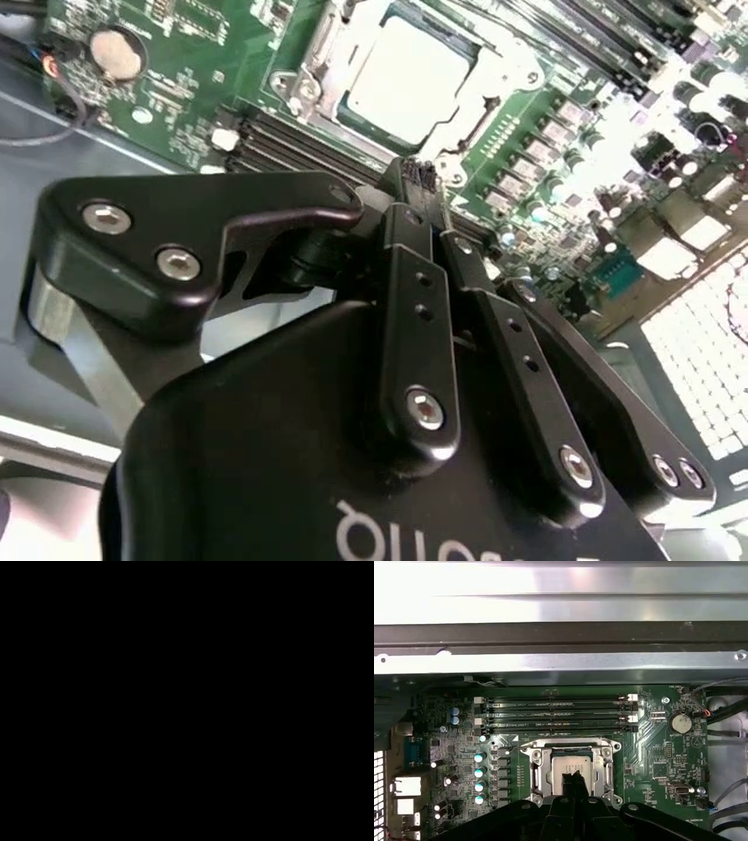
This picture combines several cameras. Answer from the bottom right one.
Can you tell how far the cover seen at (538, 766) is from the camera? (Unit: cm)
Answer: 23.3 cm
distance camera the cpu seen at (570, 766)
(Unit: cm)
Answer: 22.7 cm
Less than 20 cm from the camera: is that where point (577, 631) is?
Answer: yes
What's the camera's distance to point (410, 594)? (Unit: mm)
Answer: 258 mm
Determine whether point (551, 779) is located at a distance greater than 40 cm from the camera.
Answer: no
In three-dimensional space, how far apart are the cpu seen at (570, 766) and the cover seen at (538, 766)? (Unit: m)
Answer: 0.033 m
